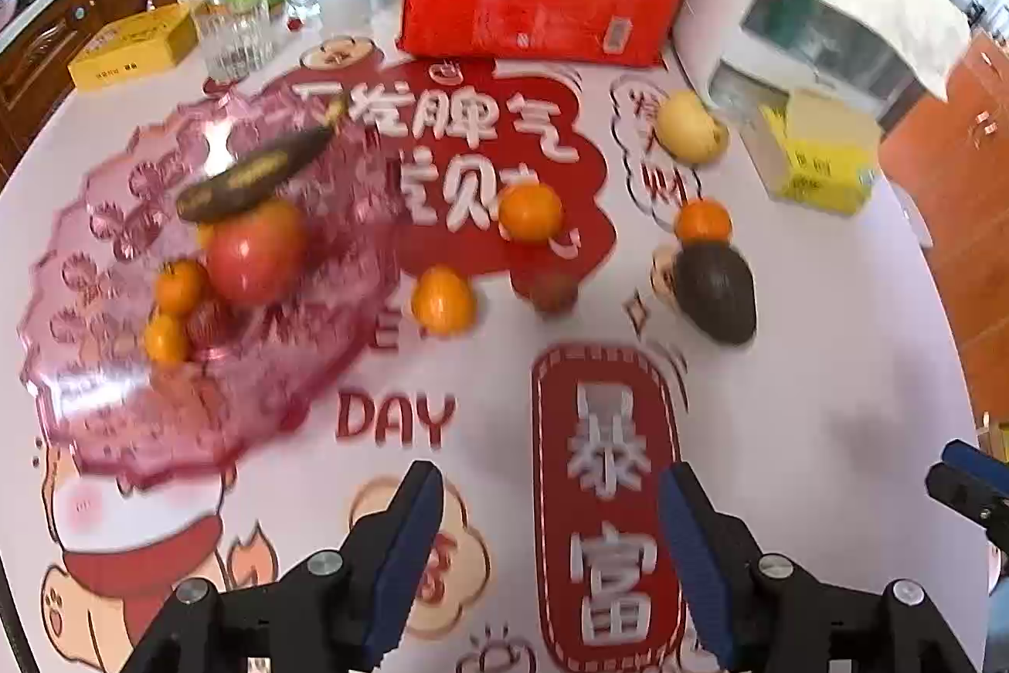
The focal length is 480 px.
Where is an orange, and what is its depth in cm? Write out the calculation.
Location: (531, 211)
Endpoints: (498, 213), (562, 213)
Apparent size = 562 - 498 = 64 px
Actual size ≈ 4.3 cm
Distance from the camera = focal length × actual size / apparent size = 480 × 4.3 / 64 = 32.2 cm
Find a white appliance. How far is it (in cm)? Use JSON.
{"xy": [810, 1], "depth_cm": 31.2}
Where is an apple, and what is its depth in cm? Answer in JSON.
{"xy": [257, 249], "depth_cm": 22.4}
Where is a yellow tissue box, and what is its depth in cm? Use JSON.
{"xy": [819, 155], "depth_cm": 39.2}
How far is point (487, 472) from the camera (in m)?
0.265
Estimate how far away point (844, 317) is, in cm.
38.3
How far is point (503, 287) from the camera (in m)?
0.315
